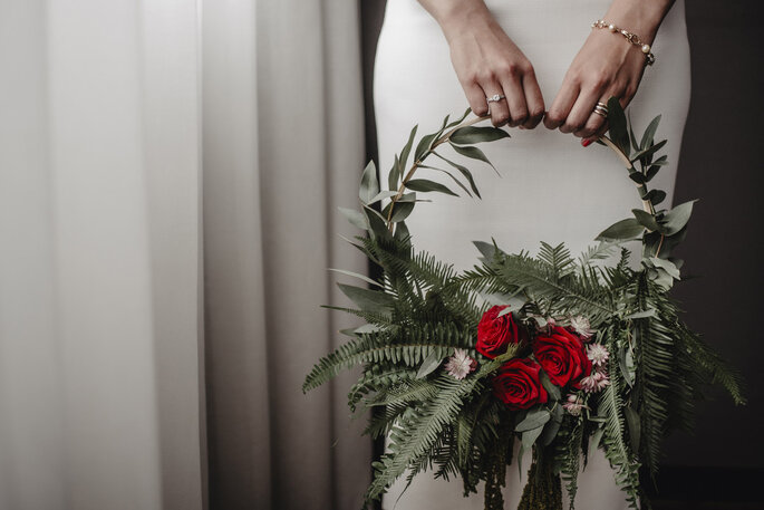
* **more remote of the beaded bracelet at pixel 628,38 and the red rose at pixel 519,384:** beaded bracelet
* **the eucalyptus leaf at pixel 476,135 length estimate (cm):** 5.5
* **required jaw opening for the red rose at pixel 519,384 (cm):** 4.4
* **the eucalyptus leaf at pixel 476,135 width across (cm):** 1.6
* **the eucalyptus leaf at pixel 476,135 z-depth (cm):** 65.2
